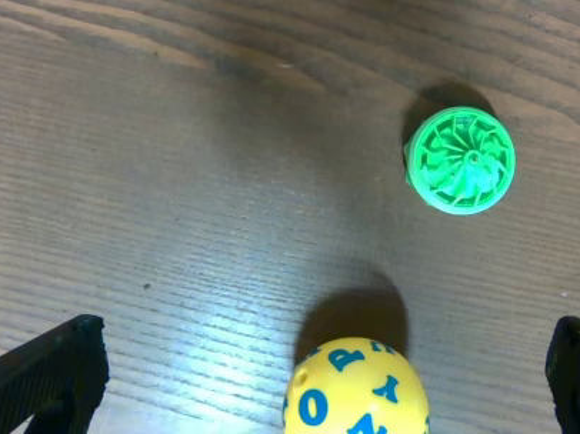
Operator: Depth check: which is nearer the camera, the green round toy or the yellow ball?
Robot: I'd say the yellow ball.
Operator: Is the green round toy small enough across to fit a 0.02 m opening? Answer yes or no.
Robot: no
